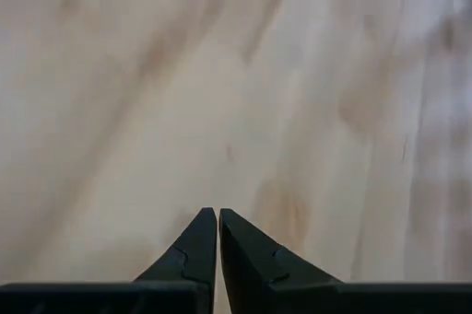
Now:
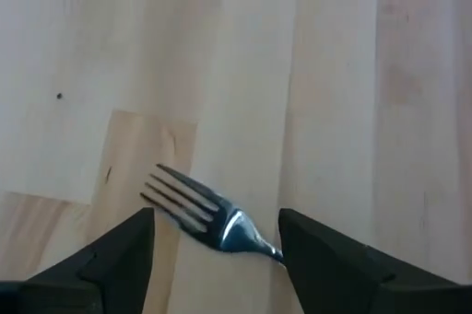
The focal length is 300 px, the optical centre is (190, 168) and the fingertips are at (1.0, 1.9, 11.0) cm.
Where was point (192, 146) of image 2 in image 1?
[306, 225]
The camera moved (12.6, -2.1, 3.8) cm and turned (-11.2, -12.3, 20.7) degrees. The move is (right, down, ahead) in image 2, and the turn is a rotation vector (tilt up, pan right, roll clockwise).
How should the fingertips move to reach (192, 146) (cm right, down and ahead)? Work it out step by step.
In image 1: (306, 225)
Lens distortion: small
Without the rotation = (306, 225) rotated by (11.2, 12.3, -20.7) degrees = (390, 108)
Parallax in x = 390 - 192 = 198 px
Pixels from centre = 390 - 190 = 200 px
Depth = (focal length * move right - pixels from centre * move ahead) / parallax = (300 * 12.6 - 200 * 3.8) / 198 = (3780 - 760) / 198 = 3020 / 198 = 15.3 cm
Right of the camera = (x - centre x) * depth / focal length = (192 - 190) * 15.3 / 300 = 0.1 cm
Down from the camera = (y - centre y) * depth / focal length = (146 - 168) * 15.3 / 300 = -1.1 cm
Offset = (right, down, depth) - fingertips = (0.1, -1.1, 15.3) - (1.0, 1.9, 11.0) = (-0.9, -3.0, 4.3) cm
Is that point where the fingertips would close? no
